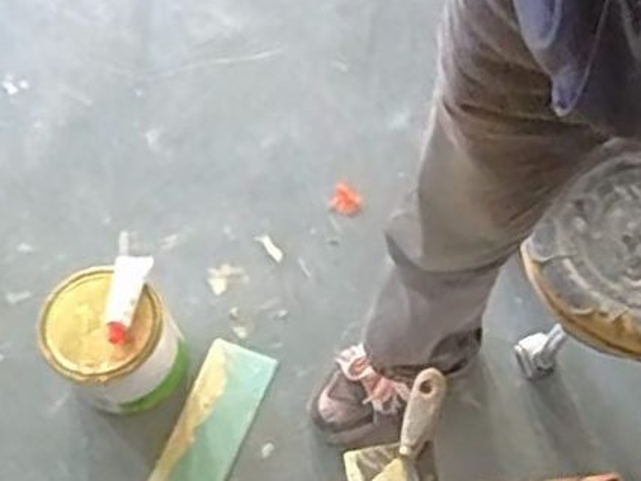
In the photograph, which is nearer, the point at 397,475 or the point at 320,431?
the point at 397,475

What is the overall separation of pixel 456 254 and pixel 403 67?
0.717m

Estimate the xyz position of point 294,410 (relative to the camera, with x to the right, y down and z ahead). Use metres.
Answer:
(-0.035, 0.235, 1.375)

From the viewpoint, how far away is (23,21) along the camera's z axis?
174.8 cm

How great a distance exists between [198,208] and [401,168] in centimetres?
31.5

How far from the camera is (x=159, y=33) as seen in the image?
1.708m

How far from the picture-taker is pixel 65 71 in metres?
1.685

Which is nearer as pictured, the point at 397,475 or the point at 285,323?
the point at 397,475

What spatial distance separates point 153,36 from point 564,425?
91.7 centimetres

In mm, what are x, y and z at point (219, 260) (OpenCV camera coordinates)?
(-148, 31, 1508)

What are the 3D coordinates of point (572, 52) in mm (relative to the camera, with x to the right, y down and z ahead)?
(131, -97, 524)

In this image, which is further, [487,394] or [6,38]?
[6,38]

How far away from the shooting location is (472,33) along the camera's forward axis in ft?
2.176

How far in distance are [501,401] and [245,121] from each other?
23.80 inches

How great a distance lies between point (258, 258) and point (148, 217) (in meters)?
0.185

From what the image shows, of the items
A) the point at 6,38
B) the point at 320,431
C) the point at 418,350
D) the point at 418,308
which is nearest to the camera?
the point at 418,308

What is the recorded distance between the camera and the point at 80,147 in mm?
1613

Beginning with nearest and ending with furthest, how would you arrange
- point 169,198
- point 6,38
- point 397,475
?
1. point 397,475
2. point 169,198
3. point 6,38

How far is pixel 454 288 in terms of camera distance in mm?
1061

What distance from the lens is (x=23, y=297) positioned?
1504mm

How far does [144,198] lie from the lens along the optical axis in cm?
157.3

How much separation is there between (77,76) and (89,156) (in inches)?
6.08

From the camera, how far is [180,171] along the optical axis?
1586mm
